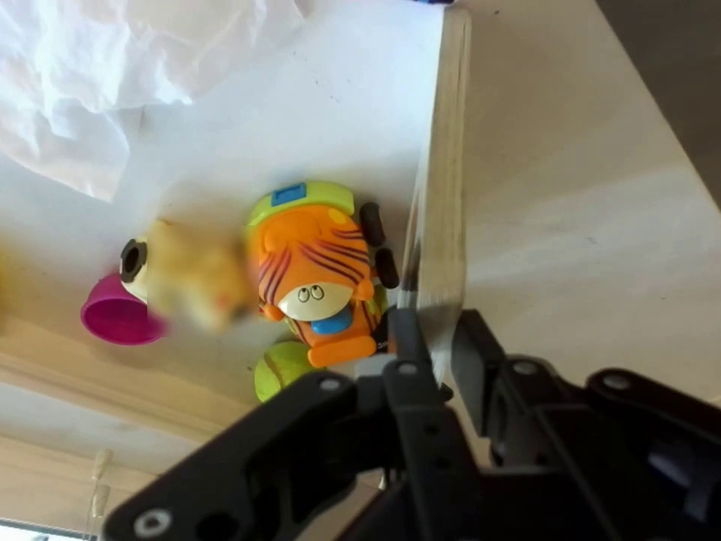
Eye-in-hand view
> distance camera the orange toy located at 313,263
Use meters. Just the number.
0.328
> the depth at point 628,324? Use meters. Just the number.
0.511
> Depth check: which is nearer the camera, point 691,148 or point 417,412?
point 417,412
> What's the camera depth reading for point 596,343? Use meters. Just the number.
0.535
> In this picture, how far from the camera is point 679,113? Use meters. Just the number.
0.868
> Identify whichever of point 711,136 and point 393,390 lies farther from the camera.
point 711,136
